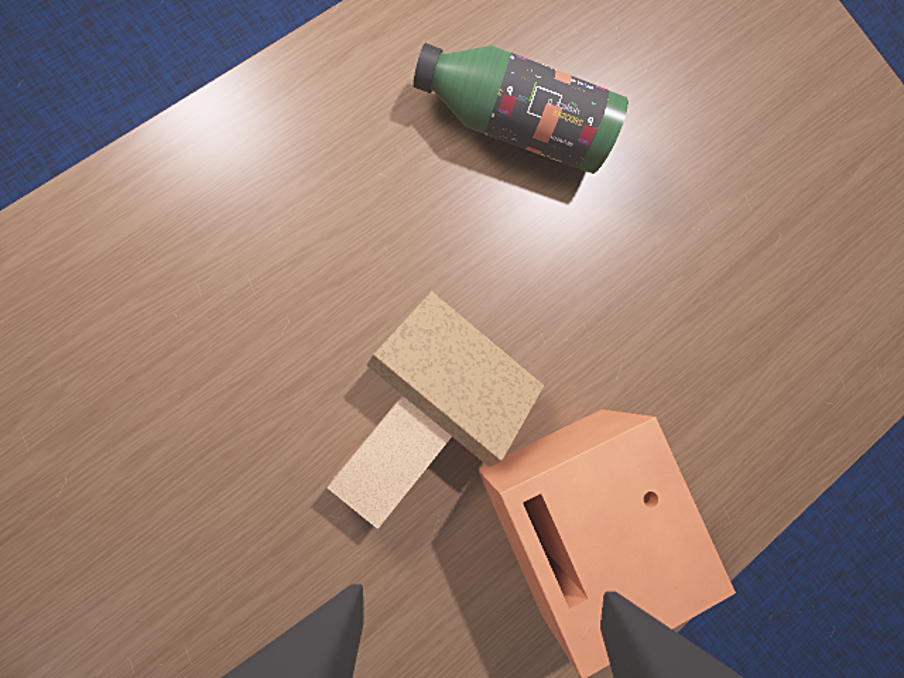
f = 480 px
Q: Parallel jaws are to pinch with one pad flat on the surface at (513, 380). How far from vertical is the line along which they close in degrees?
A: 28
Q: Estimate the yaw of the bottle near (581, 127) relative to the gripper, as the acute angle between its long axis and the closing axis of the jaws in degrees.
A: 16
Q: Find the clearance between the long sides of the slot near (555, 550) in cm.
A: 1.3
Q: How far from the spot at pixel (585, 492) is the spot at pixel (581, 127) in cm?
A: 24.4
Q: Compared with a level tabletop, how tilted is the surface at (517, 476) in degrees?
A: 89
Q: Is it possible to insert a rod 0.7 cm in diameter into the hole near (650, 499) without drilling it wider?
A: yes
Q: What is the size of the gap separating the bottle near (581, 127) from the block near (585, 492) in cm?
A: 17.9
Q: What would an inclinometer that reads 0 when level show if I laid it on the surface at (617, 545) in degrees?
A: 0
